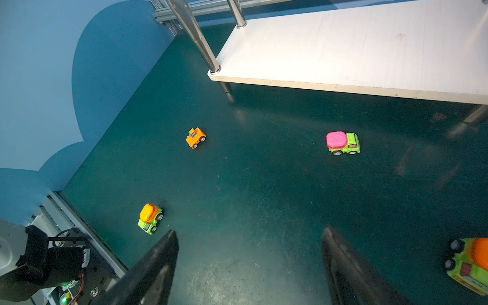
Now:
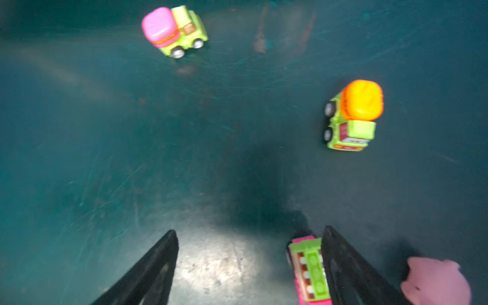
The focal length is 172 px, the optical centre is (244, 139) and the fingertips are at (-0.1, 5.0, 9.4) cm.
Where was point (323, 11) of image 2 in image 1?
[469, 167]
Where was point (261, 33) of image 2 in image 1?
[402, 162]
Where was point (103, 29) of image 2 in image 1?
[294, 122]
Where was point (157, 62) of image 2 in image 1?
[321, 151]
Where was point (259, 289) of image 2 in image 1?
out of view
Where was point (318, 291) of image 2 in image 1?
out of view
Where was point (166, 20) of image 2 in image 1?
[342, 139]
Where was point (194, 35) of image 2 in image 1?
[353, 149]
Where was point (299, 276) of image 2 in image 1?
out of view
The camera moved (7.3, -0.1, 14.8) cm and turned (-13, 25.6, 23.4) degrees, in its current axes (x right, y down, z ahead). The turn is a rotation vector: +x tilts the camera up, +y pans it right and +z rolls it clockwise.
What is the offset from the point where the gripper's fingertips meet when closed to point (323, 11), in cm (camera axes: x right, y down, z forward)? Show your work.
Same point in image 1: (469, 167)
Lens distortion: small, but non-square pixels can throw off triangulation
Estimated depth ≈ 18.3 cm
Right of the camera ≈ 8.4 cm
Down from the camera ≈ -12.8 cm
Offset = (right, down, depth) − fingertips = (8.4, -12.8, 18.3) − (-0.1, 5.0, 9.4) = (8.5, -17.8, 8.9) cm
If I closed now, would that point be between the fingertips? no
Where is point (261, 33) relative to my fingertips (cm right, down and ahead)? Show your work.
Same point in image 1: (402, 162)
Lens distortion: small, but non-square pixels can throw off triangulation
Estimated depth ≈ 18.3 cm
Right of the camera ≈ 1.7 cm
Down from the camera ≈ -10.6 cm
Offset = (right, down, depth) − fingertips = (1.7, -10.6, 18.3) − (-0.1, 5.0, 9.4) = (1.8, -15.6, 8.9) cm
If I closed now, would that point be between the fingertips? no
